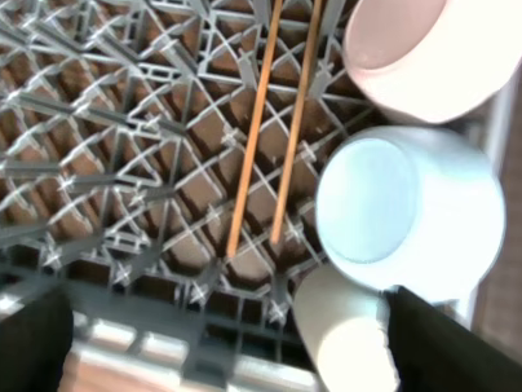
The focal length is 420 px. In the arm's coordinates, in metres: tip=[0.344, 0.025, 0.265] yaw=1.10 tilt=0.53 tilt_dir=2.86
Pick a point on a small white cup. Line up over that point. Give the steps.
Small white cup: pixel (408, 193)
Going straight down, the gripper lands at: (255, 218)
Gap right in the image ~ 0.091 m
Gap up in the image ~ 0.024 m
Image right, in the arm's axes = (cos(yaw), sin(yaw)) = (cos(1.10), sin(1.10)) = (0.454, 0.891)
Image up, in the arm's axes = (-sin(yaw), cos(yaw)) = (-0.891, 0.454)
Move = gap right * image right + gap up * image up = 0.091 * (0.454, 0.891) + 0.024 * (-0.891, 0.454) = (0.020, 0.092) m
Goal = tip + move = (0.344, 0.025) + (0.020, 0.092) = (0.364, 0.117) m
Length of the move = sqrt(0.020**2 + 0.092**2) = 0.094 m
Already lined up (within 0.02 m)? 0.094 >= 0.02, so no
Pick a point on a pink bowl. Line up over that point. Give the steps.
Pink bowl: pixel (441, 31)
Going straight down, the gripper lands at: (255, 218)
Gap right in the image ~ 0.107 m
Gap up in the image ~ 0.115 m
Image right, in the arm's axes = (cos(yaw), sin(yaw)) = (cos(1.10), sin(1.10)) = (0.454, 0.891)
Image up, in the arm's axes = (-sin(yaw), cos(yaw)) = (-0.891, 0.454)
Move = gap right * image right + gap up * image up = 0.107 * (0.454, 0.891) + 0.115 * (-0.891, 0.454) = (-0.054, 0.148) m
Goal = tip + move = (0.344, 0.025) + (-0.054, 0.148) = (0.290, 0.173) m
Length of the move = sqrt((-0.054)**2 + 0.148**2) = 0.158 m
Already lined up (within 0.02 m)? 0.158 >= 0.02, so no
